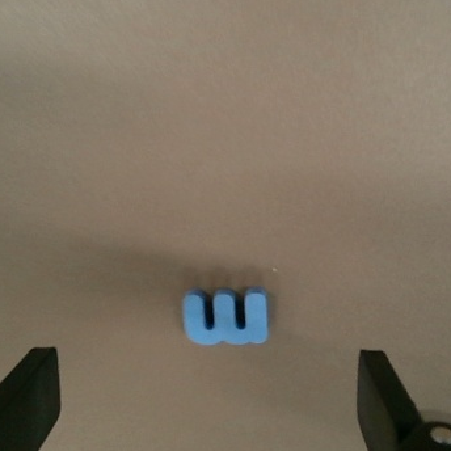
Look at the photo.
from the fingertips, is the blue letter at (x=224, y=317) under 4 inches away
True or false?
True

